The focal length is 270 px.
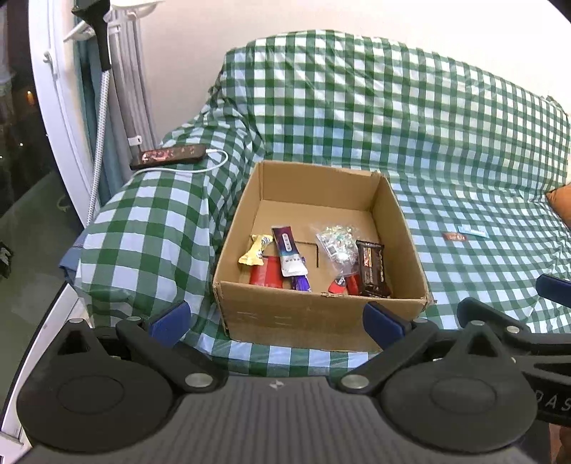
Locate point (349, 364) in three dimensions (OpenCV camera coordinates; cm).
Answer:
(10.9, 19.4, 36.4)

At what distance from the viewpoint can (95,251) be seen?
11.72 inches

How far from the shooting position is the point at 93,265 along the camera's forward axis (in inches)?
11.10

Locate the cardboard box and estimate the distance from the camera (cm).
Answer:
(321, 314), 32.6 cm

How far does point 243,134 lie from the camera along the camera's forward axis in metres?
0.707

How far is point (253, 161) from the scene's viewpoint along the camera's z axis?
77.6 cm

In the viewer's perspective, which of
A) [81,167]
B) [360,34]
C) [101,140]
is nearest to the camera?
[101,140]

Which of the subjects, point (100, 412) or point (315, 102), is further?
point (315, 102)

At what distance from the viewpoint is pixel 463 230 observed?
59.4 cm

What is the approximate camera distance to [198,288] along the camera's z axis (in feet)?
1.283

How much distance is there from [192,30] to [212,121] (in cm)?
46.5

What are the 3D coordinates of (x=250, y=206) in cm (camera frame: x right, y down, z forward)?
(-5.4, -6.2, 51.8)

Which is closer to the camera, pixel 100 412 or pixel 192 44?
pixel 100 412

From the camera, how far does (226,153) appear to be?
60.6 centimetres

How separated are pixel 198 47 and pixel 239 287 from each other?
3.093 ft

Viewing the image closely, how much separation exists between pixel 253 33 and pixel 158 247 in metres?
0.839

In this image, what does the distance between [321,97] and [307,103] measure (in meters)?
0.044

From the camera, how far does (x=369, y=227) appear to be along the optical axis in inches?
22.07
